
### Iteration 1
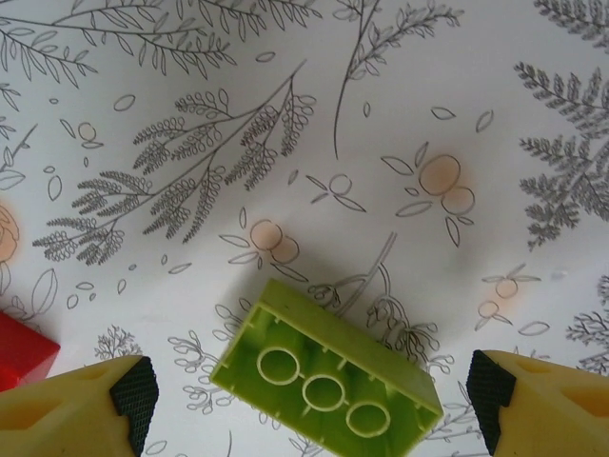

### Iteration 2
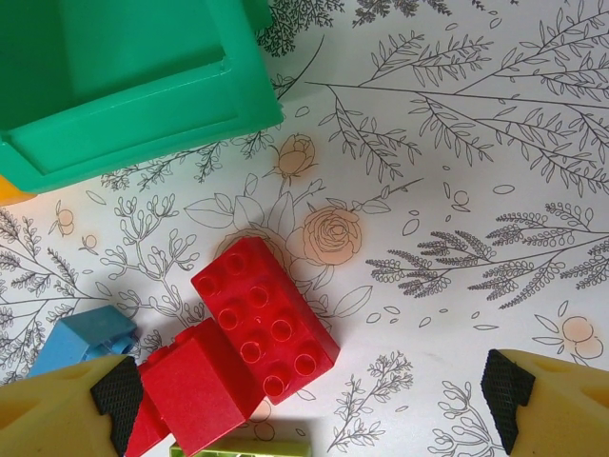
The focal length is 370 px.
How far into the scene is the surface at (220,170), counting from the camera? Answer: 7.0 inches.
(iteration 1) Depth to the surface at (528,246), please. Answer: 4.5 inches.
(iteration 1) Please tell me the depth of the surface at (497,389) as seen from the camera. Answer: 3.2 inches.
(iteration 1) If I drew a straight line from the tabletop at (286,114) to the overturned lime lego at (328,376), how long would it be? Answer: 3.1 inches.
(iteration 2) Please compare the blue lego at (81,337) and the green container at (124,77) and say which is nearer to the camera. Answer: The blue lego.
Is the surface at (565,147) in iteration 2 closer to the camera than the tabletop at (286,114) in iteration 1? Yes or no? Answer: No.
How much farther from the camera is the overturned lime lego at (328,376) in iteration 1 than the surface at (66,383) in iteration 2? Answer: 1.4 inches.
